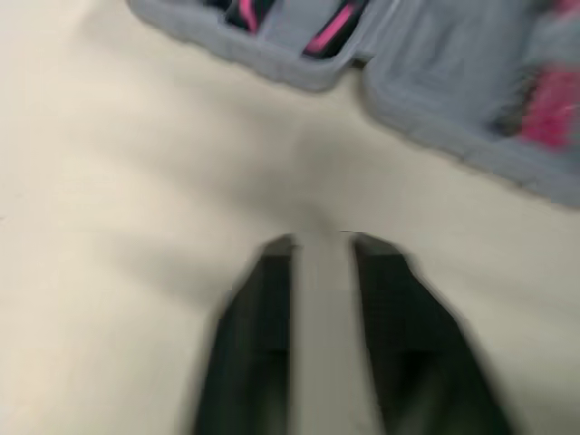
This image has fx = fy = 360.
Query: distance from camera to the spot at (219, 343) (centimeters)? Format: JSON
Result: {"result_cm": 6.6}
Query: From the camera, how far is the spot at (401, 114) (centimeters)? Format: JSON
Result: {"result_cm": 14.6}
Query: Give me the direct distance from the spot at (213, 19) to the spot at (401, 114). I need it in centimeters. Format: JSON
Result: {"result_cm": 9.7}
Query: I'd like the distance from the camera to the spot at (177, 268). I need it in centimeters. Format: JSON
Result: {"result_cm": 13.2}
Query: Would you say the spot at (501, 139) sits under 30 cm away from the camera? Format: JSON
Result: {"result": true}
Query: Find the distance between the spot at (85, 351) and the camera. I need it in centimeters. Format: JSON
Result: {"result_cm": 12.1}
